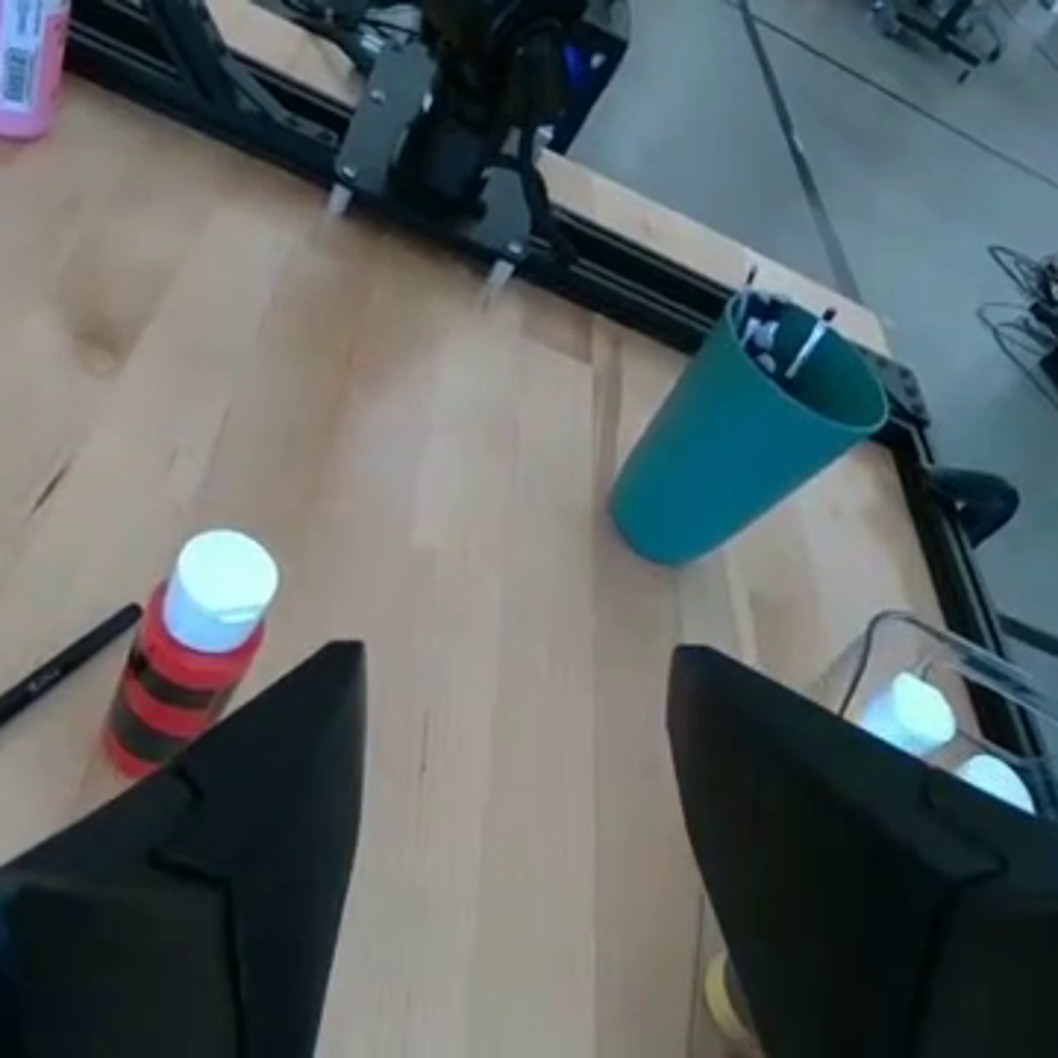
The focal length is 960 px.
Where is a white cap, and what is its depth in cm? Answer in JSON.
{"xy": [224, 577], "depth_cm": 25.2}
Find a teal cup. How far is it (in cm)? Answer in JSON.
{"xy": [747, 430], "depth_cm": 41.1}
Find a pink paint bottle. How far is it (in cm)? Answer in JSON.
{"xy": [10, 60], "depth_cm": 44.8}
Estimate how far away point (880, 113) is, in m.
4.515
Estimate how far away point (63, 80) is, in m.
0.532
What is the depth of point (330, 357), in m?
0.480
